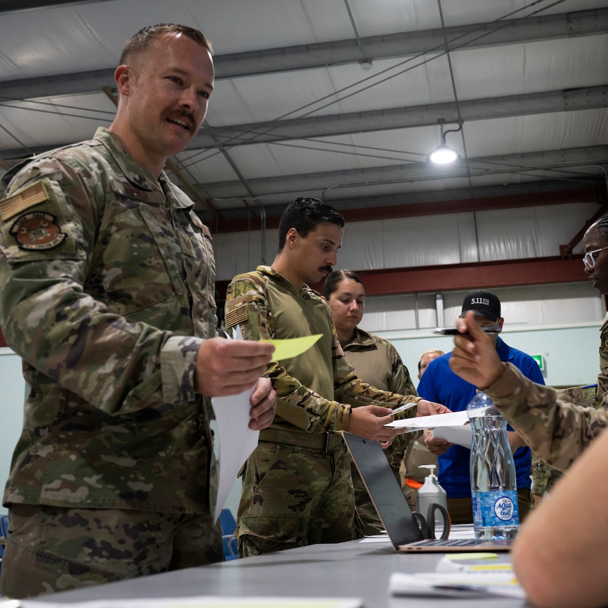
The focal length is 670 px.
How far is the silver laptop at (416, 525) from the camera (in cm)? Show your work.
Opposite edges: (343, 432), (505, 551)
Actual span ≈ 44.1 cm
Span in pixels = √((505 − 343)² + (551 − 432)²) = 201 px
Distance = focal length × actual span / span in pixels = 670 × 44.1 / 201 = 147.0 cm
